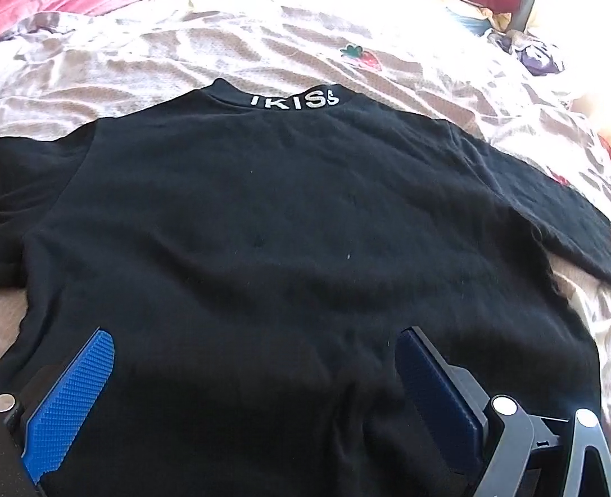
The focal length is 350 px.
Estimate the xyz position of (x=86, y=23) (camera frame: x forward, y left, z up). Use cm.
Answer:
(46.7, 40.6, 44.1)

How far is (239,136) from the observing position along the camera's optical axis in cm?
27.9

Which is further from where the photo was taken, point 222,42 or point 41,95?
point 222,42

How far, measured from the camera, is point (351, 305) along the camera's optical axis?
0.210 metres

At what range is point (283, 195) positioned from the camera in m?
0.256

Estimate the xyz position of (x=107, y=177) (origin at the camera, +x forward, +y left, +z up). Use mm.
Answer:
(229, 149, 54)

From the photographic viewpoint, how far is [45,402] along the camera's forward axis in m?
0.060

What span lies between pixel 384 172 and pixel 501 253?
0.122 meters

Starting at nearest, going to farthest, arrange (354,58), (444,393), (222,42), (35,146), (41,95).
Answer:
(444,393), (35,146), (41,95), (222,42), (354,58)

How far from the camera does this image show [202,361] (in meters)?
0.160

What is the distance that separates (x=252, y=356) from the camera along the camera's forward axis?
17.0 centimetres

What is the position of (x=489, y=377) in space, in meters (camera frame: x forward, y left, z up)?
(0.188, -0.120, -0.081)

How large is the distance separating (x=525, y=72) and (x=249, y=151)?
0.701 meters

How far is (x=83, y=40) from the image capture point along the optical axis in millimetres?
385

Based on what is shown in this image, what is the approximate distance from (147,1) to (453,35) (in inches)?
28.57

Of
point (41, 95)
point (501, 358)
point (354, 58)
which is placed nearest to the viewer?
point (501, 358)

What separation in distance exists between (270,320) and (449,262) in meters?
0.139

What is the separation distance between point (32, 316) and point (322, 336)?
0.164 metres

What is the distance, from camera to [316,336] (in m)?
0.191

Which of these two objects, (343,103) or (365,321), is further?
(343,103)

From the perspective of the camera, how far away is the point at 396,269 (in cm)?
23.3

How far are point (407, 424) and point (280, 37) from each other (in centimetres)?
47.0

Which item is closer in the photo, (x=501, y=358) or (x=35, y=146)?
(x=501, y=358)
